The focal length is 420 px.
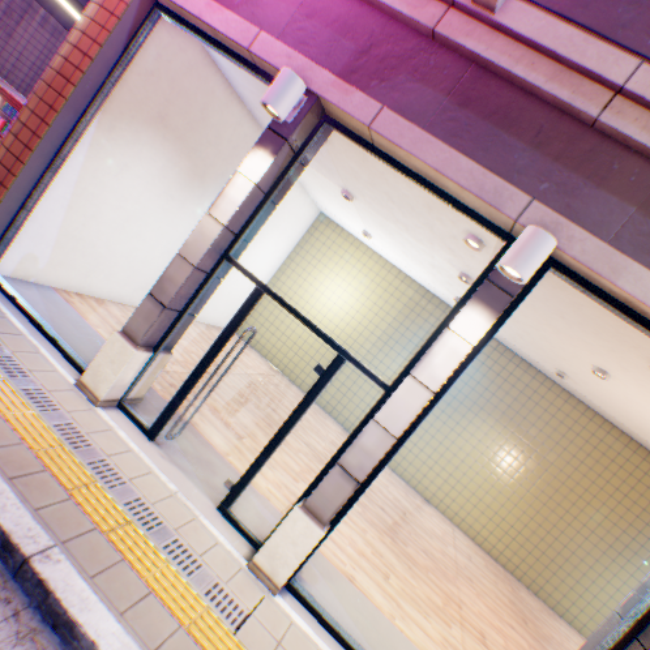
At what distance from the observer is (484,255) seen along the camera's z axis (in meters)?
5.74

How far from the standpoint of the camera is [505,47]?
399cm

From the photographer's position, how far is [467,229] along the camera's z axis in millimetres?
5341

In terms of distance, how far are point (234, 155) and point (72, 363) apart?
198 inches

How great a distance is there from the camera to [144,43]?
572 cm

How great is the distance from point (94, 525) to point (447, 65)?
5.28 metres

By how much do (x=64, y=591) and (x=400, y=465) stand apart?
9254 mm

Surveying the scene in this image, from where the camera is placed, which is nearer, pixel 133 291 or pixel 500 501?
pixel 133 291

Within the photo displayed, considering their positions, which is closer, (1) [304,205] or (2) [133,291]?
(2) [133,291]

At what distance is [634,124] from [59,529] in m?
5.71

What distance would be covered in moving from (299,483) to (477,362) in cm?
628

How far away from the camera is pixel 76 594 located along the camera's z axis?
279cm

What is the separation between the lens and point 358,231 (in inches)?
435

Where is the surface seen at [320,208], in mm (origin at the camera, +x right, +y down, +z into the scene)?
(-106, -3252, 11983)

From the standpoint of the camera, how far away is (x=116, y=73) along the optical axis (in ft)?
18.6

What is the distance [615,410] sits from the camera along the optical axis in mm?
8360

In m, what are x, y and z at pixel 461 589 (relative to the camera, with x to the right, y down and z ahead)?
(2.44, 4.72, 7.13)

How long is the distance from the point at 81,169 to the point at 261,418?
4945 millimetres

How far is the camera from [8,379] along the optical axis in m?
4.28

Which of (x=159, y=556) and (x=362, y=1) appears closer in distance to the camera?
(x=159, y=556)

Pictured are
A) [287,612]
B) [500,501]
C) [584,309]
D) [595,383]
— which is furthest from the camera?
[500,501]

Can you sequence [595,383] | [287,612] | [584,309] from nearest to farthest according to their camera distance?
[287,612] < [584,309] < [595,383]

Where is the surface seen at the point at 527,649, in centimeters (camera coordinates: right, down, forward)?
(348, 556, 677)
